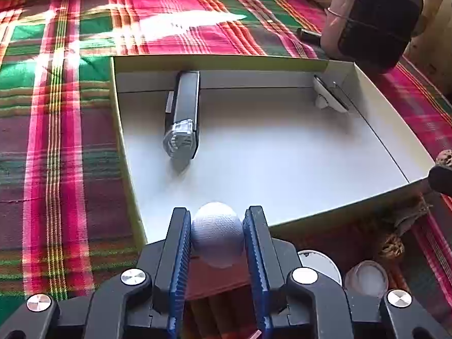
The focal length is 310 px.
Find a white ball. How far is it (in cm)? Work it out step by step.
Location: (216, 233)
Opposite edges: (217, 202), (217, 266)
Apparent size = 266 − 202 = 64 px
Actual size ≈ 2.4 cm
Distance = focal length × actual size / apparent size = 310 × 2.4 / 64 = 11.6 cm
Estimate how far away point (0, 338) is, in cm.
4.7
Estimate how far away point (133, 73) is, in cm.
22.7
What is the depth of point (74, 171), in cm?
18.1
